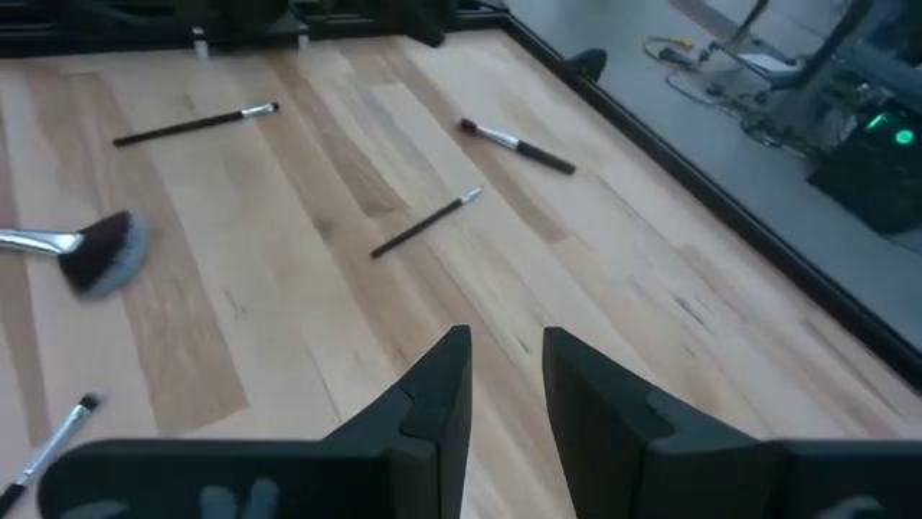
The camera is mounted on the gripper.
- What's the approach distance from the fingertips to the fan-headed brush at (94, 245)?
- Approx. 7.6 inches.
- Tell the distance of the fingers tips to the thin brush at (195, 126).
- That's about 16.5 inches.
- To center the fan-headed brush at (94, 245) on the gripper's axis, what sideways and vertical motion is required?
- Go 10.0 inches left and 1.6 inches down.
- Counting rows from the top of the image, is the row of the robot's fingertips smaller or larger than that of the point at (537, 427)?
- The row number is smaller for the robot's fingertips.
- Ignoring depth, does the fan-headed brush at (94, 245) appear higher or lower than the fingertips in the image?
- The fan-headed brush at (94, 245) is higher in the image.
